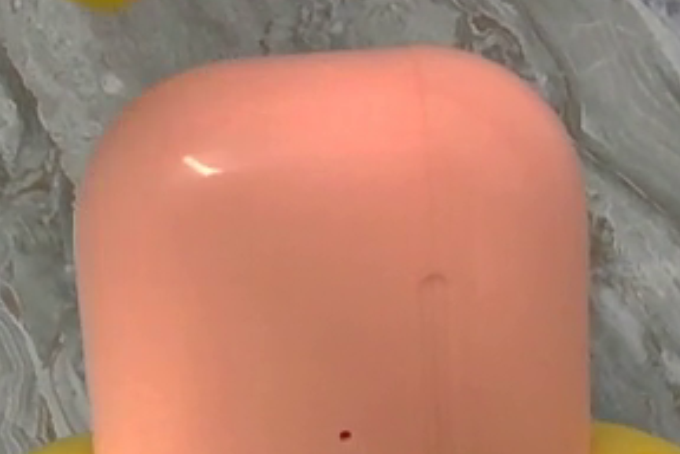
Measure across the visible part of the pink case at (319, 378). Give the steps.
Physical size ≈ 4.3 cm
Edges: (90, 388), (585, 368)
Size in pixels = √((585 - 90)² + (388 - 368)²) = 495 px
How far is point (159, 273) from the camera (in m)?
0.073
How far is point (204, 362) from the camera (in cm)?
7.3
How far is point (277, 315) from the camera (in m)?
0.072
